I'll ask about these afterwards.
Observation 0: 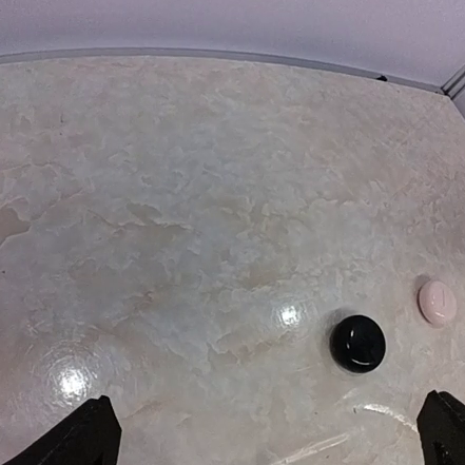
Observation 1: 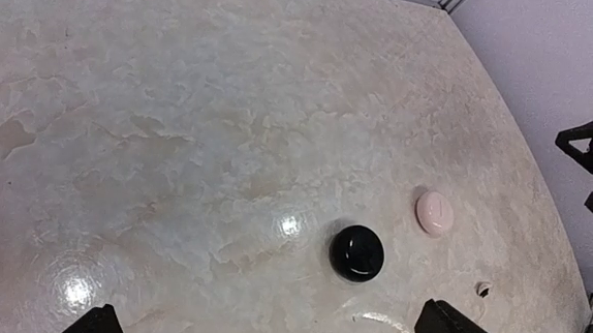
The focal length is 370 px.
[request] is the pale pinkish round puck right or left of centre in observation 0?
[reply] right
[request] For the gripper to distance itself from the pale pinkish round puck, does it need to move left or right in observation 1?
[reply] left
